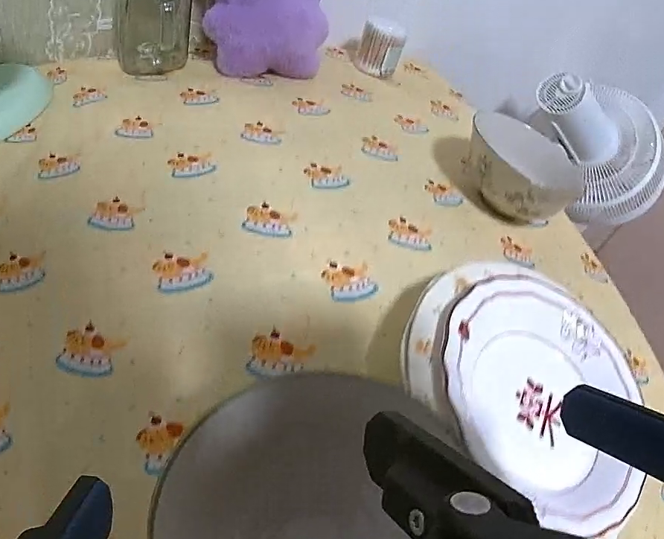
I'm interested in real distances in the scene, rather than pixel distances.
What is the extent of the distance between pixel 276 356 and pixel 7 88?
403 millimetres

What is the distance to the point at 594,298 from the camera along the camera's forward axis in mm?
410

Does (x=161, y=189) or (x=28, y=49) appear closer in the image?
(x=161, y=189)

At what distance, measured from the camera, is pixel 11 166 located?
0.322 metres

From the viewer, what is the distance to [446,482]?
0.082 metres

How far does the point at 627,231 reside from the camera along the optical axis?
1150 millimetres

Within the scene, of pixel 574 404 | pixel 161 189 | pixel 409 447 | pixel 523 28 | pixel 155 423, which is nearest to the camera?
pixel 409 447

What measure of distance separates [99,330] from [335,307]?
154 millimetres

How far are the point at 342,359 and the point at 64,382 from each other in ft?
0.561

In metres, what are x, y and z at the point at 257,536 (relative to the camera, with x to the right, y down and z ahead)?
(-0.027, 0.101, 0.151)

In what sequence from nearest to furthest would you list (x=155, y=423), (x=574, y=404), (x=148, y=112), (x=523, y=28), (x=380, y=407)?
(x=574, y=404)
(x=380, y=407)
(x=155, y=423)
(x=148, y=112)
(x=523, y=28)

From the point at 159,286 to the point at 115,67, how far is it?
1.098 ft

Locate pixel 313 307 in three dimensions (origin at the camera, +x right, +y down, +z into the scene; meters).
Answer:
(-0.013, 0.025, 0.304)

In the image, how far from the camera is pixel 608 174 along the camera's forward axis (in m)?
0.690

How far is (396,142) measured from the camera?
468 mm

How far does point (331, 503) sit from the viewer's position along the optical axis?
0.553 ft

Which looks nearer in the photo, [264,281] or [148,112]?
[264,281]

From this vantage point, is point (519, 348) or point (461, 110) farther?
point (461, 110)

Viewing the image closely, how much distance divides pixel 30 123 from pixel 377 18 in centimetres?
43.6

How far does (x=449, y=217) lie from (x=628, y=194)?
47.8cm

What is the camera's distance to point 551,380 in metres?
0.290

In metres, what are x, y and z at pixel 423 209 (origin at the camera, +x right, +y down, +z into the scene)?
(0.082, -0.055, 0.406)

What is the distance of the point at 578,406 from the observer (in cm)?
13.9
